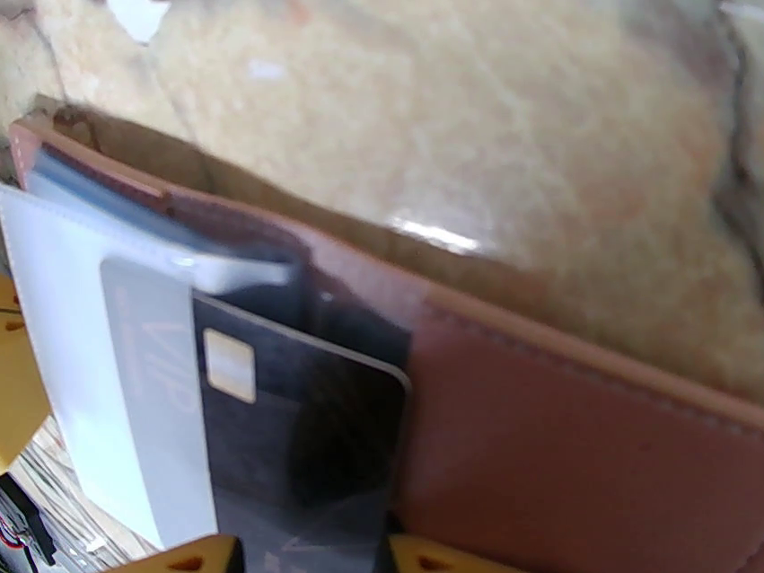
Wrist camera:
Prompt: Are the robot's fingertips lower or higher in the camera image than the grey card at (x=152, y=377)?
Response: In the camera image, the robot's fingertips appear lower than the grey card at (x=152, y=377).

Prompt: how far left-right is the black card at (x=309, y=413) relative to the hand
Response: 0.3 cm left.

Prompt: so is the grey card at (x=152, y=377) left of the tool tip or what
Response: yes

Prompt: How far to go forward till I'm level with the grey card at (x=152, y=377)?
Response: The grey card at (x=152, y=377): 1.8 cm.

